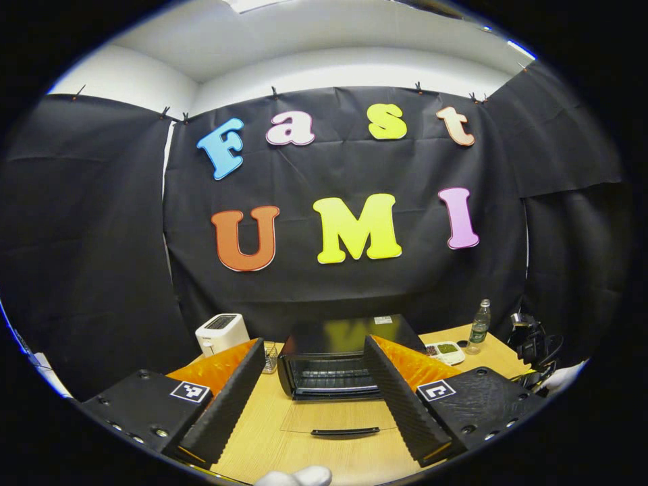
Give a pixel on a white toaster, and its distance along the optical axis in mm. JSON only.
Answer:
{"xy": [221, 332], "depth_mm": 551}

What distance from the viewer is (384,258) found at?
0.814m

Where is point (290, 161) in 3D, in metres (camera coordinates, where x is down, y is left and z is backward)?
(-0.402, 0.142, -0.867)

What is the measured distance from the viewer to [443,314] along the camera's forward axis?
0.786 meters

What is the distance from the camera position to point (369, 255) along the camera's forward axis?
0.822 meters

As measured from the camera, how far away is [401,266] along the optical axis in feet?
2.635

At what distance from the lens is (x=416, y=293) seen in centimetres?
79.0

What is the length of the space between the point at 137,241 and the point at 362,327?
0.905m

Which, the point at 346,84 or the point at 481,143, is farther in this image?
the point at 346,84

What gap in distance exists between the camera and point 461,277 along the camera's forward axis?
782mm

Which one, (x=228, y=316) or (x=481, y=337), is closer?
(x=481, y=337)

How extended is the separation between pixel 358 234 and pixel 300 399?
67.3cm

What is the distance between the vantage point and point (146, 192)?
0.675 metres

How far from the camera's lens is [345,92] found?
843 mm

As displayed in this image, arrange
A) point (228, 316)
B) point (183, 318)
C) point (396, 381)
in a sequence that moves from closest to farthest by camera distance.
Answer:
point (396, 381) < point (228, 316) < point (183, 318)

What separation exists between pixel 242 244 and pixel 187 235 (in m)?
0.270

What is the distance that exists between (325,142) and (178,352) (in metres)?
1.298

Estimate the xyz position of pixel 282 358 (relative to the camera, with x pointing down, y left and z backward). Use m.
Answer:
(0.282, 0.087, -0.395)
